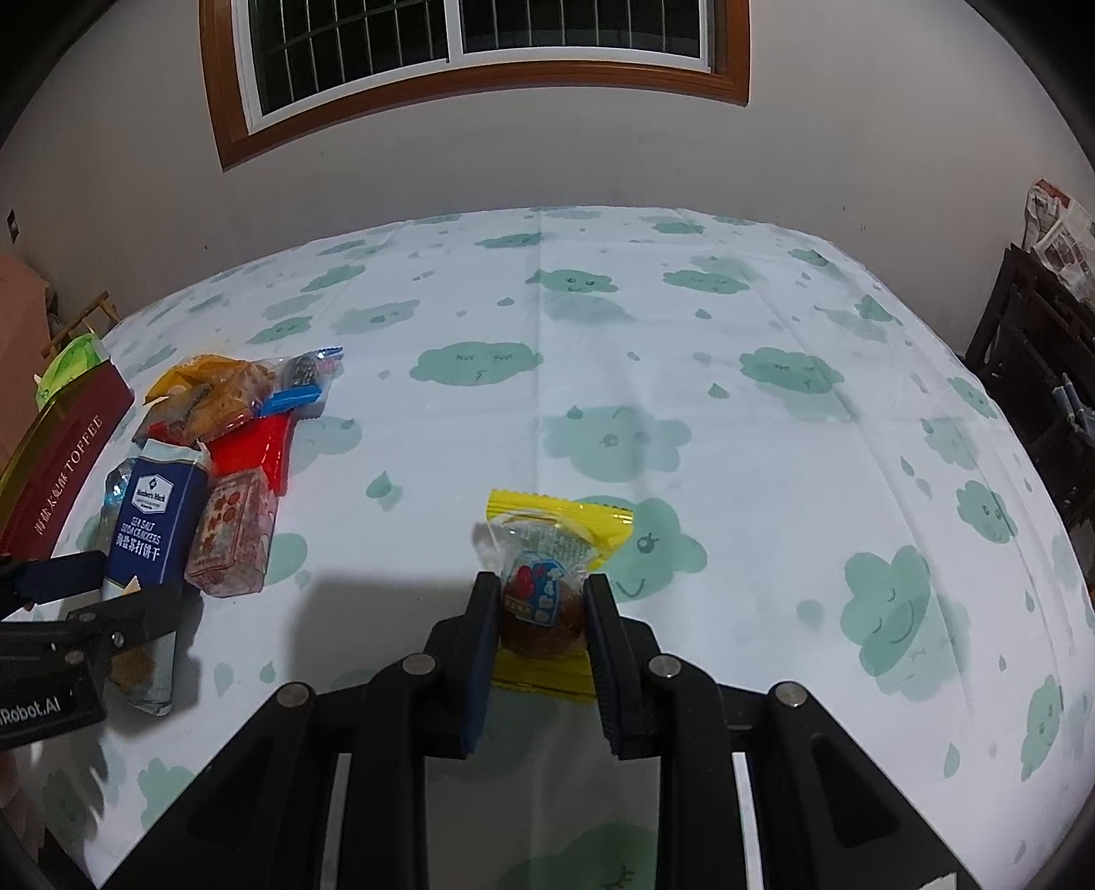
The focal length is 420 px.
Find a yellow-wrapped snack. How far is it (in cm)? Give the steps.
Location: (549, 542)
Edge pixels: (538, 658), (562, 500)
Size in pixels = √((562 − 538)² + (658 − 500)²) = 160 px
Real size ≈ 4.4 cm
Depth = focal length × real size ÷ size in pixels = 420 × 4.4 ÷ 160 = 11.6 cm
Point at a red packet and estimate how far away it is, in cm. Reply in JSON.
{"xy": [260, 443], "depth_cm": 17.3}
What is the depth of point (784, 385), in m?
0.203
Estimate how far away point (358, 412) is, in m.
0.203
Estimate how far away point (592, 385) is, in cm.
20.5
